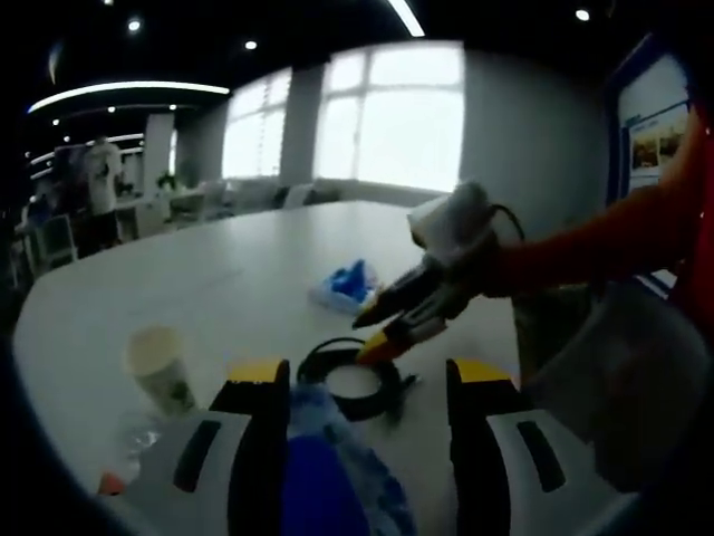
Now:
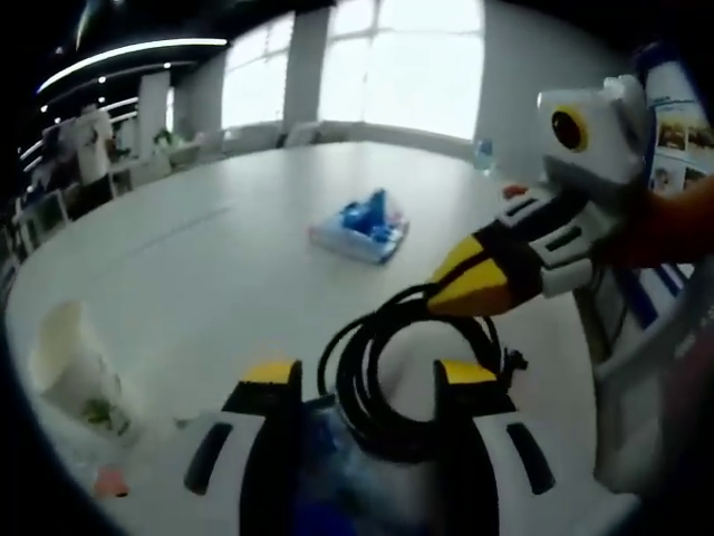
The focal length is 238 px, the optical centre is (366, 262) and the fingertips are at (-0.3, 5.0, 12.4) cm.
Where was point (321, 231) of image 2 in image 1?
[318, 293]
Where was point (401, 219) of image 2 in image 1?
[376, 282]
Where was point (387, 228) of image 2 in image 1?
[366, 289]
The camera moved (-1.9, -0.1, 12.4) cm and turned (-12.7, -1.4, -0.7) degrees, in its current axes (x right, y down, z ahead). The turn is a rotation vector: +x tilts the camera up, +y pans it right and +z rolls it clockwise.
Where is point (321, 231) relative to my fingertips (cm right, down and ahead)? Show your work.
Match in image 1: (318, 293)
Lens distortion: small
With the camera's turn undone = (318, 293) rotated by (12.7, 1.4, 0.7) degrees = (324, 239)
Shift in y = 239 − 231 = 8 px, too small to triangulate
Depth ≈ 27.3 cm
Right of the camera = (x − centre x) × depth / focal length = (321 − 366) × 27.3 / 238 = -5.2 cm
Down from the camera = (y − centre y) × depth / focal length = (231 − 262) × 27.3 / 238 = -3.6 cm
From the fingertips = (right, down, depth) − fingertips = (-5.2, -3.6, 27.3) − (-0.3, 5.0, 12.4) = (-4.9, -8.6, 14.9) cm
Is that point where the fingertips would close? no
